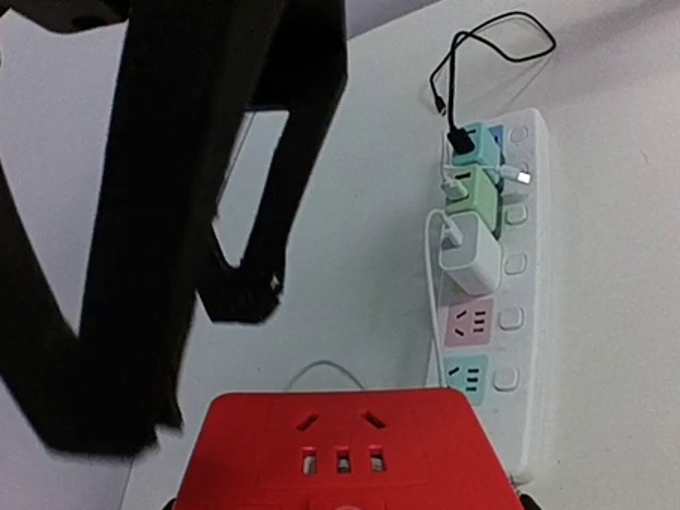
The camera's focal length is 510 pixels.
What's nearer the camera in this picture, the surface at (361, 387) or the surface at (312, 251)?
The surface at (361, 387)

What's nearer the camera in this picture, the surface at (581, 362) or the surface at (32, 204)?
The surface at (581, 362)

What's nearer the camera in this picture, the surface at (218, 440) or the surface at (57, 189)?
The surface at (218, 440)

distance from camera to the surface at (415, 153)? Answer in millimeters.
520 mm

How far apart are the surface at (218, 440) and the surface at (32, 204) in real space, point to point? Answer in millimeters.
563 mm

